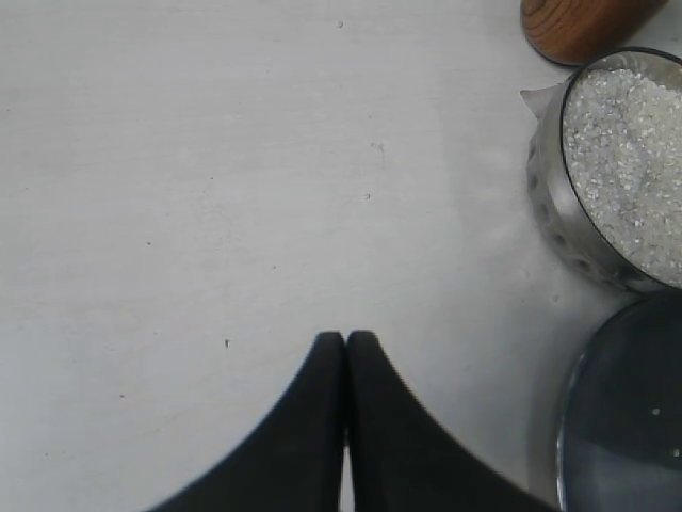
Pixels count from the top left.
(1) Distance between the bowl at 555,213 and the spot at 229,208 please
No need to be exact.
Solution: roughly 17 centimeters
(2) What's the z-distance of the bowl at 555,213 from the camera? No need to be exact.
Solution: roughly 28 centimeters
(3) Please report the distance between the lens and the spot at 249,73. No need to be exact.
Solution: roughly 31 centimeters
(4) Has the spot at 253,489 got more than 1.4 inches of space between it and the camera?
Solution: yes
